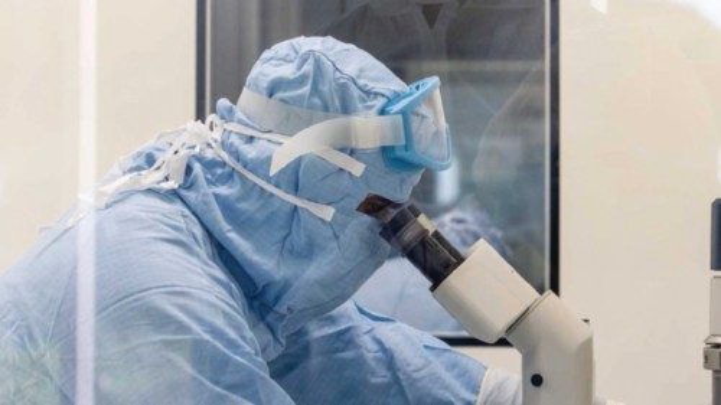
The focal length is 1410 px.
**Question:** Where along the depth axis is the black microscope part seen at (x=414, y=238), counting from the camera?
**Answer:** 1.56 m

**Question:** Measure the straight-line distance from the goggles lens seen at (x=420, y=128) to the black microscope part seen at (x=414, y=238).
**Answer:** 0.12 m

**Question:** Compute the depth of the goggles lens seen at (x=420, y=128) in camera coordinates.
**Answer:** 1.56 m

